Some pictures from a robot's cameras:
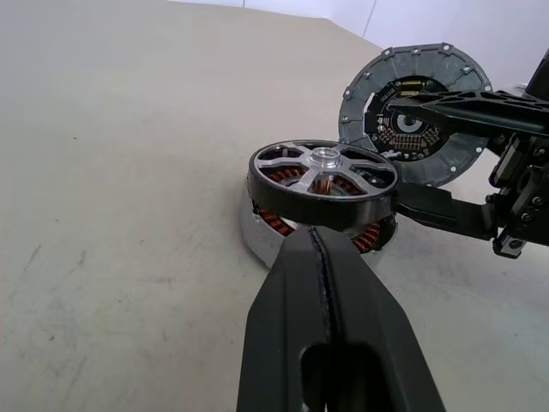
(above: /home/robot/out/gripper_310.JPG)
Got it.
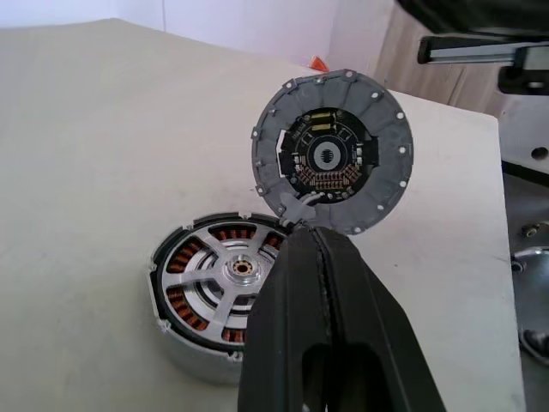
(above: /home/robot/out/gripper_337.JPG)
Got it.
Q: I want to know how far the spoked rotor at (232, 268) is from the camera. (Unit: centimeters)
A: 16.1
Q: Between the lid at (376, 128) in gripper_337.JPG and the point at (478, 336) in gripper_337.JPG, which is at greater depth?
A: point at (478, 336) in gripper_337.JPG
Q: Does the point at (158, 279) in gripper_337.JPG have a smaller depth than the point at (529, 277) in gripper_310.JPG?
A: yes
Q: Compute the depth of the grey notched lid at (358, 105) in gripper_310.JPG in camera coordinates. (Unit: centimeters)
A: 19.7
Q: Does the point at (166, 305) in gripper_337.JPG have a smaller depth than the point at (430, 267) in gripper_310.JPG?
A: yes
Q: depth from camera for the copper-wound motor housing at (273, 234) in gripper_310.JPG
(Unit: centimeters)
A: 15.5
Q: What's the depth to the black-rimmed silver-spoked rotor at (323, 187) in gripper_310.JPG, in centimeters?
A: 16.1
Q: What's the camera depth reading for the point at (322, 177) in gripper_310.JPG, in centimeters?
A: 16.7
